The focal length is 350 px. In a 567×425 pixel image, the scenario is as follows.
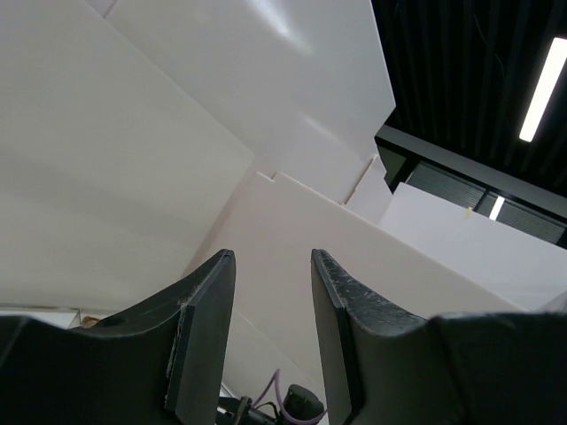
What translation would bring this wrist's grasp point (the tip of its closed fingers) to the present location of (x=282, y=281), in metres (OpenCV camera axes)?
(-0.004, 0.153, 0.775)

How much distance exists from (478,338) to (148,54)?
0.767m

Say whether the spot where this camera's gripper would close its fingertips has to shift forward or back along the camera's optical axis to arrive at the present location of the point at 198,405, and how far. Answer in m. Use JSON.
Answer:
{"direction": "back", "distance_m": 0.064}

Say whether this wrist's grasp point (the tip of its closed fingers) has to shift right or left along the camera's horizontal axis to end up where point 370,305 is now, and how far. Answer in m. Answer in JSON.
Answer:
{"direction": "right", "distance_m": 0.026}

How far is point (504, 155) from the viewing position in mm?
3514

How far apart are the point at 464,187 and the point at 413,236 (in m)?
2.168

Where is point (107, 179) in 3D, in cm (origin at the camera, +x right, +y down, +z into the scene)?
(-37.1, -8.0, 71.7)

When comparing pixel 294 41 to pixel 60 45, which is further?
pixel 294 41

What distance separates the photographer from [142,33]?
638 millimetres

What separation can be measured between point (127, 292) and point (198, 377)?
930 mm

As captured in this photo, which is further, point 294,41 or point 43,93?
point 294,41

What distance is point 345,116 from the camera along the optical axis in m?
1.354

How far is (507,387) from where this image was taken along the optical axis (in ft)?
0.098

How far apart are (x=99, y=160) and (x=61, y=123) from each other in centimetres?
10.2

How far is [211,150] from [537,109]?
8.738 ft

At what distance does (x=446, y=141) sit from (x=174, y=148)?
3.774 metres

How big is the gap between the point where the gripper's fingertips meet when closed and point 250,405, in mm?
567

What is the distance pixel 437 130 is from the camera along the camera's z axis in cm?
378.7

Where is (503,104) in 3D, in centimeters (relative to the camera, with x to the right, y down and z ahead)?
(180.5, -94.2, 284.6)

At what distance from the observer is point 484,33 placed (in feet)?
7.769

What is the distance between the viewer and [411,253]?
0.825 meters

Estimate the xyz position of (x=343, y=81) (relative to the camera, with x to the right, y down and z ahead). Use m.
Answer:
(0.203, -0.480, 1.223)

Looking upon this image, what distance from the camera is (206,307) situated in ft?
0.313

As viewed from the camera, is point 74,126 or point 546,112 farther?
point 546,112

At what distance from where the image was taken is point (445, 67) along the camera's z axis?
2.852 m

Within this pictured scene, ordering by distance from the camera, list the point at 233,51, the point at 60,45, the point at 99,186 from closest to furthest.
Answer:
the point at 60,45
the point at 99,186
the point at 233,51

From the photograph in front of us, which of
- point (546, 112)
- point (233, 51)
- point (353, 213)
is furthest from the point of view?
point (546, 112)
